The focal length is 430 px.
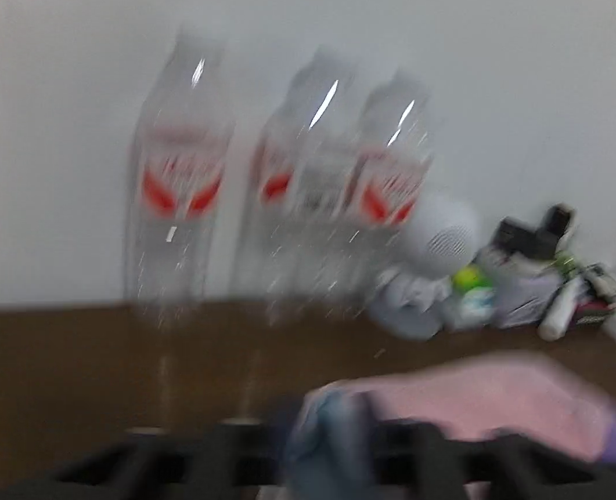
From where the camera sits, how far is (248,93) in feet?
1.024

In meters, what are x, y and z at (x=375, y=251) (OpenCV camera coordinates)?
(0.061, 0.001, 0.396)

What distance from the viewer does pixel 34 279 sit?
31.9 cm

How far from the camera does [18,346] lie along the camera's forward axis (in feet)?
0.900

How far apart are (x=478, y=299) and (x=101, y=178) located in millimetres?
393

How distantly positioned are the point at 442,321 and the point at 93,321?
1.116 ft

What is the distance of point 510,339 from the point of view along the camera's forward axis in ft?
1.481

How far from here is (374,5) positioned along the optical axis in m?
0.304

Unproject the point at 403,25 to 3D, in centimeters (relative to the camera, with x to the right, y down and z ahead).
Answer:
(7.5, -18.8, 32.0)

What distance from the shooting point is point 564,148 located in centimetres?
45.6

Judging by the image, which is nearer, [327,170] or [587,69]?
[327,170]

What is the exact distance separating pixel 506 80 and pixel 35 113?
1.360 ft

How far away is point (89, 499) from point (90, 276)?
31.8 cm

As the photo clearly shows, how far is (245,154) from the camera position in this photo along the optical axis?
0.332m

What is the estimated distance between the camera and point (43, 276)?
0.321 metres

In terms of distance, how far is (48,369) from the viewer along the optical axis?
267 millimetres

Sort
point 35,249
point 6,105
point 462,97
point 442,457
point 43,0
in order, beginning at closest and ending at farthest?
point 442,457, point 43,0, point 6,105, point 35,249, point 462,97

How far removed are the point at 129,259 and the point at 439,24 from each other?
1.084ft

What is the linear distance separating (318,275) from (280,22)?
0.222 m

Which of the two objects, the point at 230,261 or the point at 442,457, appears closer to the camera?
the point at 442,457

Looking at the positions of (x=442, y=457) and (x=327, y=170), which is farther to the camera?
(x=327, y=170)

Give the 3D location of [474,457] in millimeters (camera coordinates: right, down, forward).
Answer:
(35, 44, 80)

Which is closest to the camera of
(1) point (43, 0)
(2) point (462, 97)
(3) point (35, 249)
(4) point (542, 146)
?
(1) point (43, 0)
